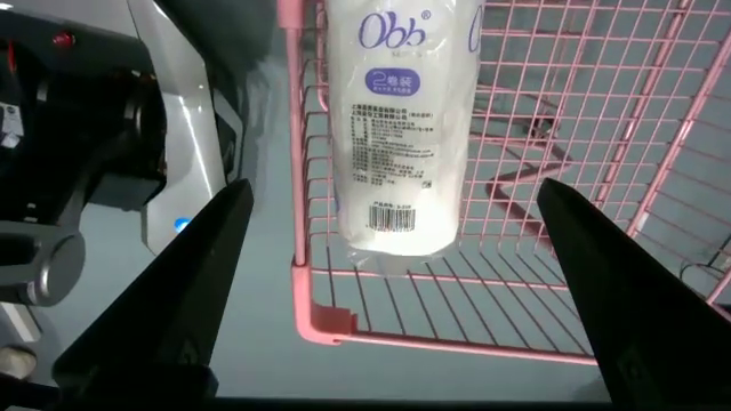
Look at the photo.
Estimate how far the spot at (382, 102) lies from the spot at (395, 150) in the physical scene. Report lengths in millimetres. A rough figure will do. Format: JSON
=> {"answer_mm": 26}
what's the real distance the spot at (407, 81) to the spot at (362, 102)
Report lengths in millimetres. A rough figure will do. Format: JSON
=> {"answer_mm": 24}
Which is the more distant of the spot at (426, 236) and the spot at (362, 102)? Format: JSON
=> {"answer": "spot at (426, 236)"}
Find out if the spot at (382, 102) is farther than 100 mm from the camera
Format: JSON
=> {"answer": true}
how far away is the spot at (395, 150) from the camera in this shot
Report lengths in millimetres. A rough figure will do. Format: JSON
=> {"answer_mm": 194}
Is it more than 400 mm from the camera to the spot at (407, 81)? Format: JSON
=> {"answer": false}
